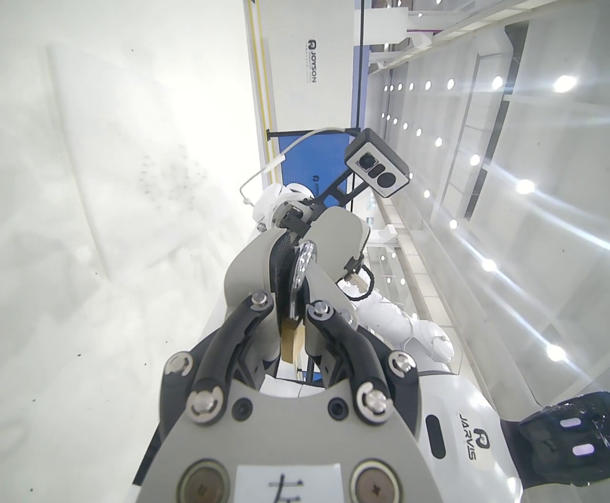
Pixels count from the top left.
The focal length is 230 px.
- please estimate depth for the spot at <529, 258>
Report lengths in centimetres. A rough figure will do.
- The spot at <529, 258> sits about 451 cm away.
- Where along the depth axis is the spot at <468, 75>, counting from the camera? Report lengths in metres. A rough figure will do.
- It's about 5.49 m away.
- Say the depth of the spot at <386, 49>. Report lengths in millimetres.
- That's 7317 mm.
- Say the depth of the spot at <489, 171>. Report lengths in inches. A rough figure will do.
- Estimated at 212 in.
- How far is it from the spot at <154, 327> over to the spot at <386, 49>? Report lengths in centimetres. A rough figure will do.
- Around 1039 cm.
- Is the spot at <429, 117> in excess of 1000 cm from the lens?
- No.
